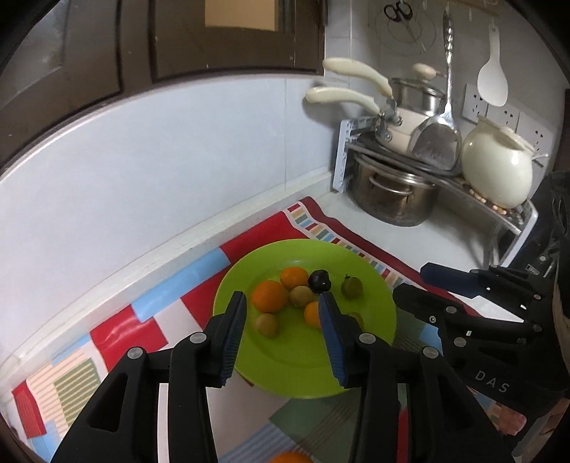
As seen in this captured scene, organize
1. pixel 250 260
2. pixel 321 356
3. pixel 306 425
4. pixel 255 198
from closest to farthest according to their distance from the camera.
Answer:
1. pixel 306 425
2. pixel 321 356
3. pixel 250 260
4. pixel 255 198

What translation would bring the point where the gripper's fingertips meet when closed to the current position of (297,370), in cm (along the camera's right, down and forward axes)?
(1.6, 9.6, 6.3)

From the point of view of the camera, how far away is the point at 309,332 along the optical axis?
23.3 centimetres

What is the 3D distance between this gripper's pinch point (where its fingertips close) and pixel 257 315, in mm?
128

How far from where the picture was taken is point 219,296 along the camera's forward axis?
25.0 centimetres

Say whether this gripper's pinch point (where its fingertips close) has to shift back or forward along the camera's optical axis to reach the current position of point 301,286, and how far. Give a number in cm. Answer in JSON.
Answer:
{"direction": "forward", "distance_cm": 12.2}

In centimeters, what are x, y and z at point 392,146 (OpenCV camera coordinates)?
(19.5, -16.8, 32.5)

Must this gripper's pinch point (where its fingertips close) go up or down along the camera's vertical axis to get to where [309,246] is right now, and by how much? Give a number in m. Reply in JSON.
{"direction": "up", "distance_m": 0.028}

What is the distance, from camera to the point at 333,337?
8.7 centimetres

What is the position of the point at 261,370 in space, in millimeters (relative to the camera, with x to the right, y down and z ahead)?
(-21, 128, 190)

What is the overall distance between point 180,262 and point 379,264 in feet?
0.96

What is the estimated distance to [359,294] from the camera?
255 mm

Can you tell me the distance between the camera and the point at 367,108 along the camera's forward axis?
0.30 meters

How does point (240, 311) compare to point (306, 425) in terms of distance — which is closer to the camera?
point (240, 311)

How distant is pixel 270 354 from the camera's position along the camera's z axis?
0.691 feet

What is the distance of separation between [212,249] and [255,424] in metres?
0.24

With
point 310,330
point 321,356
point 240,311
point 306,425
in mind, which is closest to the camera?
point 240,311

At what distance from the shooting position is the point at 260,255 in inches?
11.93

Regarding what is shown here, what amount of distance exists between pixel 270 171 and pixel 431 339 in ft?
1.13

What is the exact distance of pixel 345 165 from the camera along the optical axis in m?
0.41

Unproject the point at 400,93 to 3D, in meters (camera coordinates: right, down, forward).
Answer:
(0.204, -0.256, 0.273)

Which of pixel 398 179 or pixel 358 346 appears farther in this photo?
pixel 398 179

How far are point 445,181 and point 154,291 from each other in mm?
468

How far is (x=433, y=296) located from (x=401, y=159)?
0.29 meters

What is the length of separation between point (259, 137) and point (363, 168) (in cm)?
19.8

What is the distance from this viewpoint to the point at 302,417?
0.16 m
